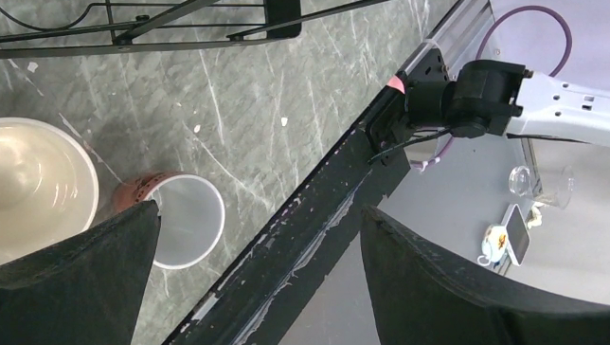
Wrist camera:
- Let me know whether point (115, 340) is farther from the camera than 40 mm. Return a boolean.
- True
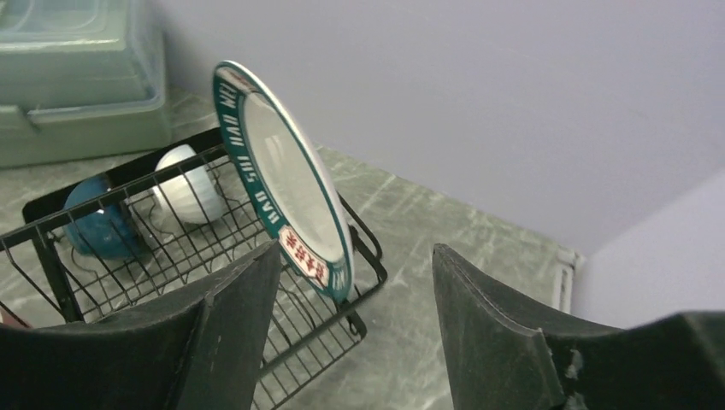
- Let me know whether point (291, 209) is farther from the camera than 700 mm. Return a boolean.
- False
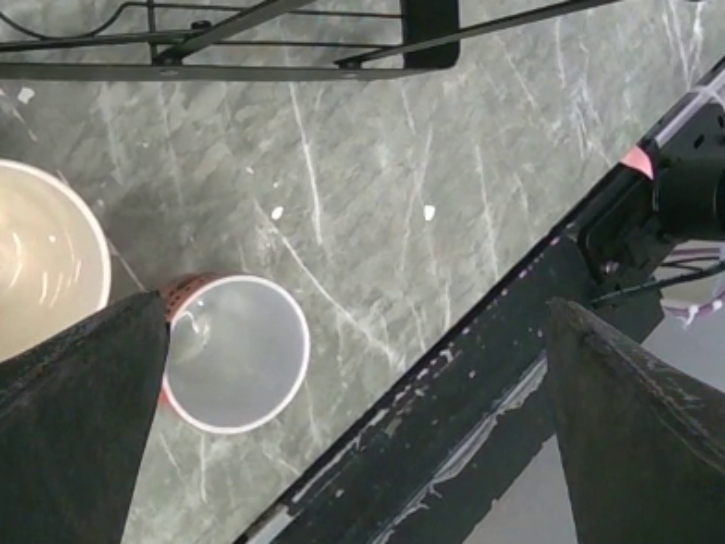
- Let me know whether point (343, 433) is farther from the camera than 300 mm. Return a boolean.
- True
